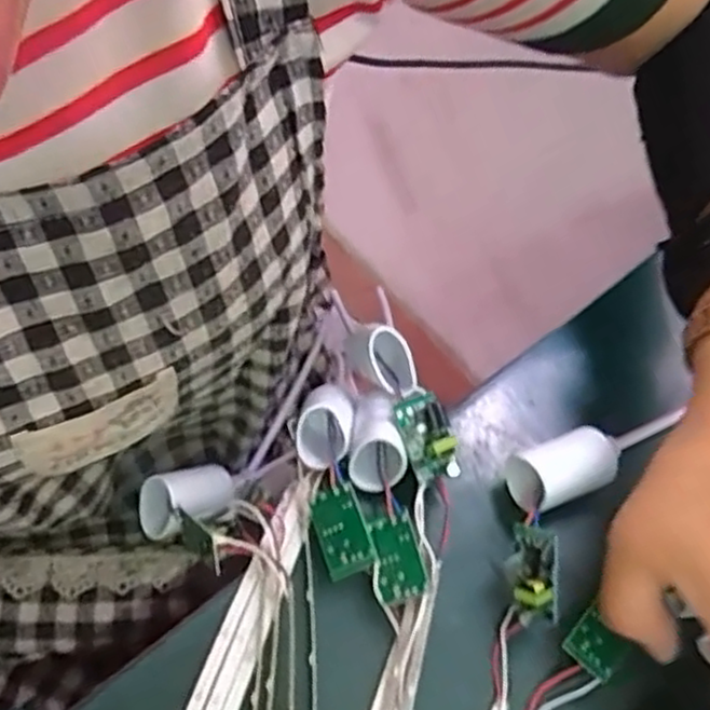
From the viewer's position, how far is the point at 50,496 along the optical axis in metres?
0.338

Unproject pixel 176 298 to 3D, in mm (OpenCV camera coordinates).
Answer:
(-62, -20, 262)

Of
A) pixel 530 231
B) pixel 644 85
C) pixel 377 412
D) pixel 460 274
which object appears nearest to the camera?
pixel 377 412

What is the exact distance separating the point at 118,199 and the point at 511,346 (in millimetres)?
801

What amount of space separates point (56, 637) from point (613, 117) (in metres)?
0.604

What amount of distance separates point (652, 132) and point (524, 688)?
267 mm

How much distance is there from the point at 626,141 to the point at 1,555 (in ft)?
1.949

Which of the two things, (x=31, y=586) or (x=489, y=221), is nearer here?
(x=31, y=586)

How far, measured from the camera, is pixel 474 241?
97.0cm

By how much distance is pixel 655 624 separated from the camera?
0.284 metres

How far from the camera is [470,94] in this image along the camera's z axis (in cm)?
86.8

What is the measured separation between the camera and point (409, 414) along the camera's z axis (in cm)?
33.8

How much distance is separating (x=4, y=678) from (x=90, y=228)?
0.293 metres

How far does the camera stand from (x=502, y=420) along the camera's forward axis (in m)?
0.389

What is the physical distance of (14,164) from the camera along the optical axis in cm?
22.6

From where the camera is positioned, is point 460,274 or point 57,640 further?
point 460,274

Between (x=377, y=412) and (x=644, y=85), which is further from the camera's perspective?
(x=644, y=85)

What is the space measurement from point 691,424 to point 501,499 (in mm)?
99

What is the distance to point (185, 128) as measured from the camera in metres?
0.227

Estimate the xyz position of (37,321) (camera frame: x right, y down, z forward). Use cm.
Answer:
(-10.3, -1.1, 24.8)

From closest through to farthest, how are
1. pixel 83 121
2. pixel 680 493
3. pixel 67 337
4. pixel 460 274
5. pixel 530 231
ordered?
pixel 83 121
pixel 67 337
pixel 680 493
pixel 530 231
pixel 460 274

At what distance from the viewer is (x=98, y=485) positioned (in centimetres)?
36.4

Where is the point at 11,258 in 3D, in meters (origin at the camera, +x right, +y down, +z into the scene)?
(-0.107, -0.030, 0.237)
